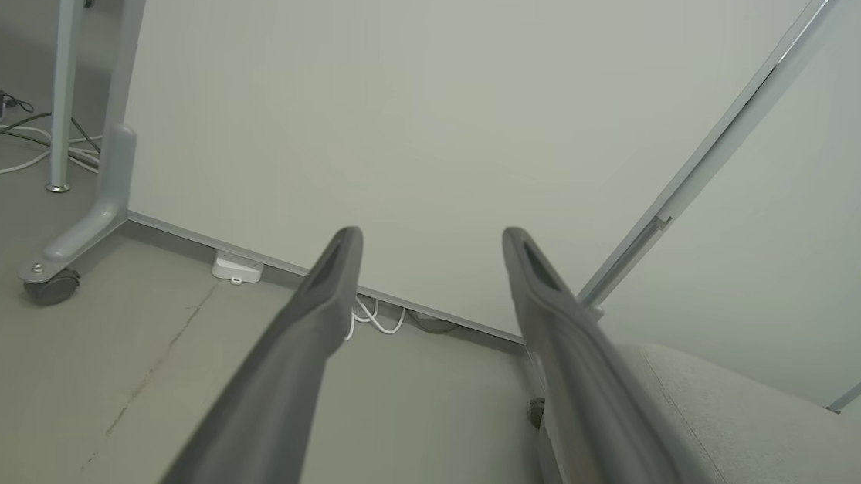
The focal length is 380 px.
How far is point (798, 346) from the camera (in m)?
1.07
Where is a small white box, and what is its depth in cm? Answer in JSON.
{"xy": [235, 268], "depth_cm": 77.5}
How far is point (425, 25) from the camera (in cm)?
59.9
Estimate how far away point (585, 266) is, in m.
0.86
